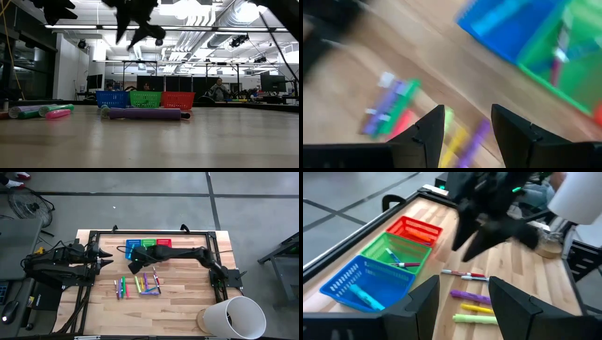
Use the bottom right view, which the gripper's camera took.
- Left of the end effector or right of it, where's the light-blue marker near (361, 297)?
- The answer is left.
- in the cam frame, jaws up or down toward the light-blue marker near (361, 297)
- Shift down.
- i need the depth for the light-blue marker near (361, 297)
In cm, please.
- Estimated at 33.6 centimetres.
